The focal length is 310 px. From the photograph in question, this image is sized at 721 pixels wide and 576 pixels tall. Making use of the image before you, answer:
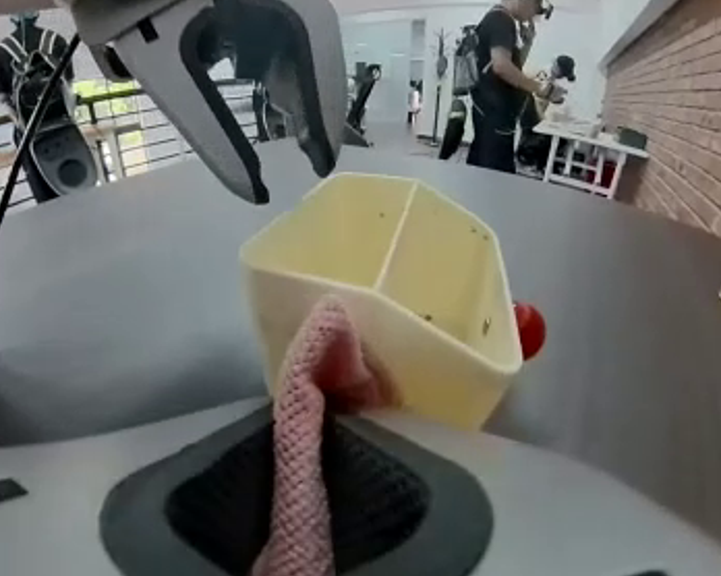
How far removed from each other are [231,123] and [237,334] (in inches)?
6.05

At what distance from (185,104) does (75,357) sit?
204 millimetres

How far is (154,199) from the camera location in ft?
1.411

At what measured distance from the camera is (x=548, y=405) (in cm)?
18.4

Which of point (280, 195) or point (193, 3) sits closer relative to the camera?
point (193, 3)

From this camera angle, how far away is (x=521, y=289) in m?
0.283

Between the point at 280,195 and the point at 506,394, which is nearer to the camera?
the point at 506,394

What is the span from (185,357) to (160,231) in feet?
0.775

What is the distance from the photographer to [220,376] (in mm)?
185

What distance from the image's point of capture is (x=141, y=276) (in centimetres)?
26.1

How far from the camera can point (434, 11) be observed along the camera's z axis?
12.554 ft

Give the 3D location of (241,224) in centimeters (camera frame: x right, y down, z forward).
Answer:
(-15.0, -7.9, 36.6)

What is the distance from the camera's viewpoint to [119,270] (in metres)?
0.264

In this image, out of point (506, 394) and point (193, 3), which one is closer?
point (193, 3)

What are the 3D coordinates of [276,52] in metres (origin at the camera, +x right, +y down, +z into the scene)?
(-0.041, -0.123, 0.130)

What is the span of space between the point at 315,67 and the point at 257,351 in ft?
0.580

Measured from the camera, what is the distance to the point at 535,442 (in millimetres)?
164

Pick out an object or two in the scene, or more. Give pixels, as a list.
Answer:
- pink cloth (297,543)
